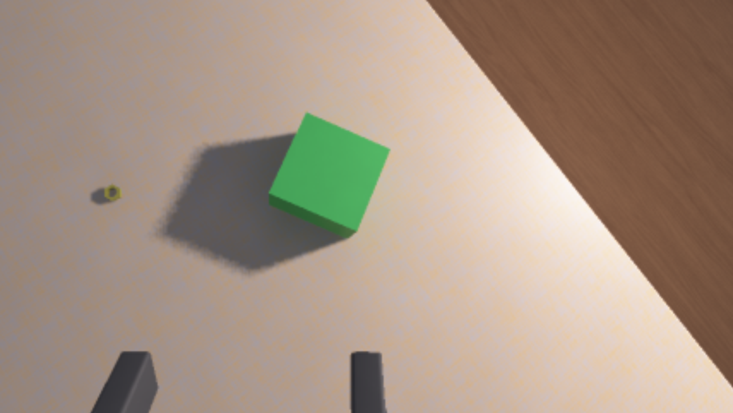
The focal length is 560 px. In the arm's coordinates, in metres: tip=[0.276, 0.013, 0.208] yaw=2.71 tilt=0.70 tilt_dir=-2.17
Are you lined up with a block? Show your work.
Block: at (327, 175)
Where the gripper would land if lowered vertically: (263, 325)
Gap right in the picture ~ 0.037 m
Gap up in the picture ~ 0.093 m
Picture right, in the arm's axes = (cos(yaw), sin(yaw)) = (cos(2.71), sin(2.71)) = (-0.908, 0.418)
Picture up, in the arm's axes = (-sin(yaw), cos(yaw)) = (-0.418, -0.908)
Move = gap right * picture right + gap up * picture up = 0.037 * (-0.908, 0.418) + 0.093 * (-0.418, -0.908) = (-0.072, -0.069) m
New position = tip + move = (0.276, 0.013) + (-0.072, -0.069) = (0.204, -0.056) m
Length of the move = sqrt((-0.072)**2 + (-0.069)**2) = 0.100 m
Lined up (within 0.02 m)? 0.100 >= 0.02, so no
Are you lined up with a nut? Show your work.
Nut: at (112, 187)
Where the gripper would land if lowered vertically: (263, 325)
Gap right in the picture ~ -0.103 m
Gap up in the picture ~ 0.089 m
Picture right, in the arm's axes = (cos(yaw), sin(yaw)) = (cos(2.71), sin(2.71)) = (-0.908, 0.418)
Picture up, in the arm's axes = (-sin(yaw), cos(yaw)) = (-0.418, -0.908)
Move = gap right * picture right + gap up * picture up = -0.103 * (-0.908, 0.418) + 0.089 * (-0.418, -0.908) = (0.056, -0.124) m
New position = tip + move = (0.276, 0.013) + (0.056, -0.124) = (0.332, -0.111) m
Length of the move = sqrt(0.056**2 + (-0.124)**2) = 0.136 m
Lined up (within 0.02 m)? 0.136 >= 0.02, so no
